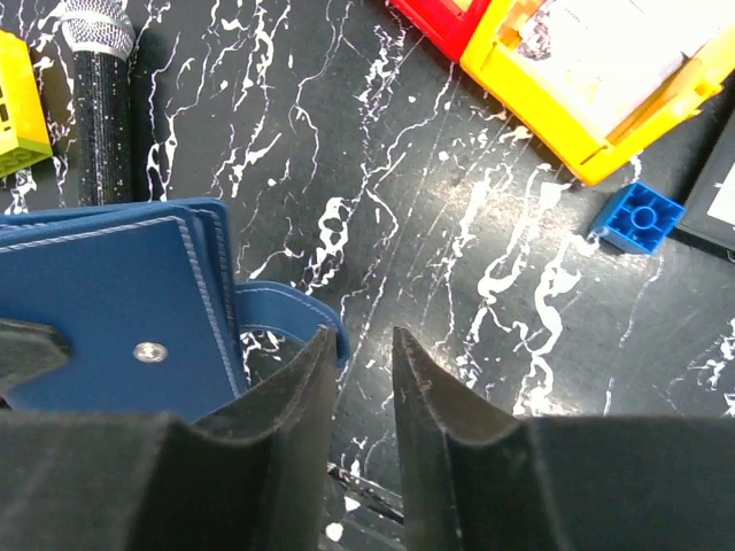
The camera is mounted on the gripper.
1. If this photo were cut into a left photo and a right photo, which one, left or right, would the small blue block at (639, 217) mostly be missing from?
Left
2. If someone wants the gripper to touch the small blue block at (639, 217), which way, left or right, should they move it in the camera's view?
Right
